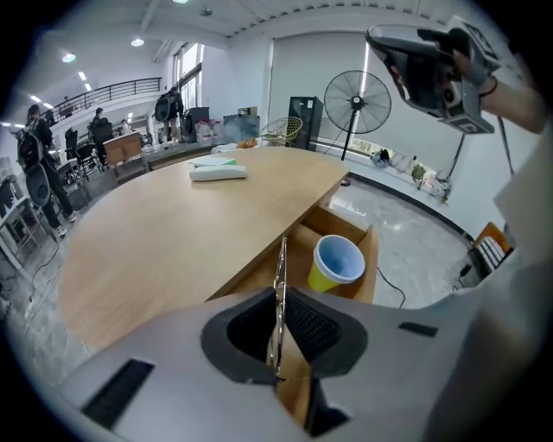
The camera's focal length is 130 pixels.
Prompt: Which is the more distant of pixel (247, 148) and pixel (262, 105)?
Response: pixel (262, 105)

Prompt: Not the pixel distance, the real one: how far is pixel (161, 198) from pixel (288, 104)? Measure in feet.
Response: 9.4 feet

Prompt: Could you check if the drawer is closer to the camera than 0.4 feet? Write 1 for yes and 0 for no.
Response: 0

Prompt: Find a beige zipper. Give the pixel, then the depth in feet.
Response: I don't see a beige zipper.

